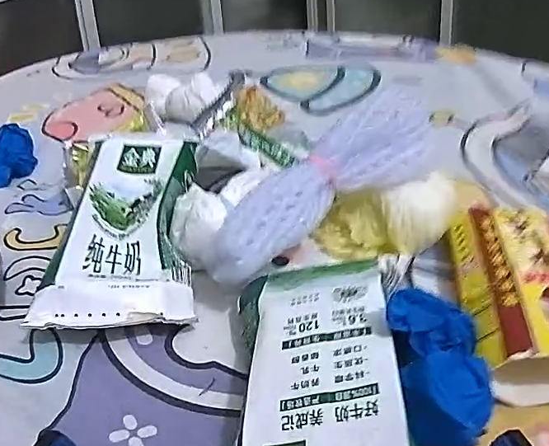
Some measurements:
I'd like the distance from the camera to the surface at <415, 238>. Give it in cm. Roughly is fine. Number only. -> 27
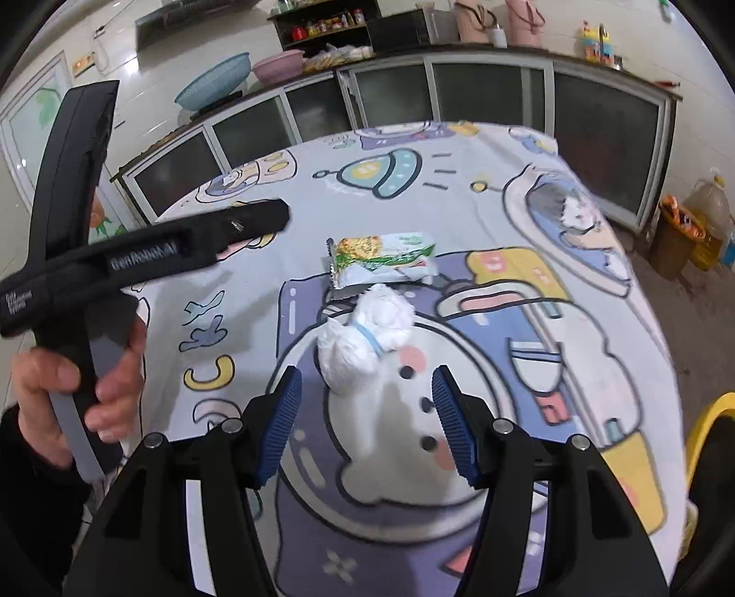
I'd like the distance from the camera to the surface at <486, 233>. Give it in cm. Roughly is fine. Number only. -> 25
